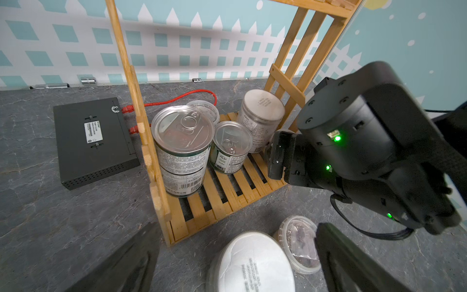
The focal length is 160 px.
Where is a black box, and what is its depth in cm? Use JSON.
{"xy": [94, 145], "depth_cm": 27.4}
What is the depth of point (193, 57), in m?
0.49
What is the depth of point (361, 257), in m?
0.06
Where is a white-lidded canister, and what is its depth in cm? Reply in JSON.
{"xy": [261, 112], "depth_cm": 29.3}
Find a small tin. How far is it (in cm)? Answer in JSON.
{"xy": [232, 144], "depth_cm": 28.5}
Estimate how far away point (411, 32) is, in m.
0.50
